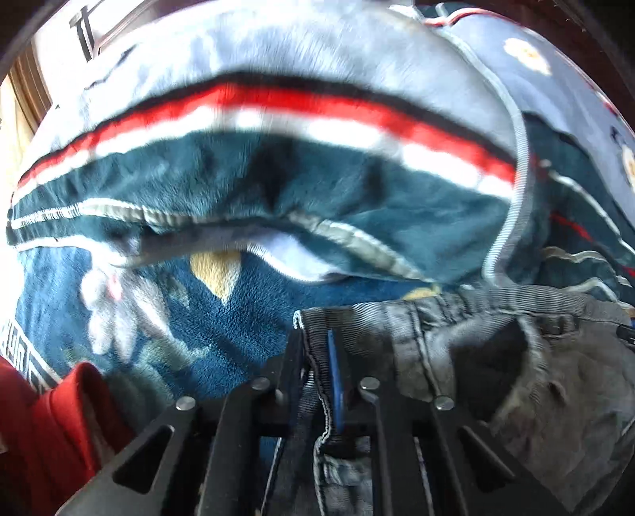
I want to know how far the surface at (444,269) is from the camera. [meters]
approx. 0.100 m
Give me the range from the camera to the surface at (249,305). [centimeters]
approx. 13.0 cm
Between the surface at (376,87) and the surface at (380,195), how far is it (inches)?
approx. 1.9 in
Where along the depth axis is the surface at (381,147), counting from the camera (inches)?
approx. 3.3 in
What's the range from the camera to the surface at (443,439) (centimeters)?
approx. 4.9 cm
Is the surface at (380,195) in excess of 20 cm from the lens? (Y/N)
N
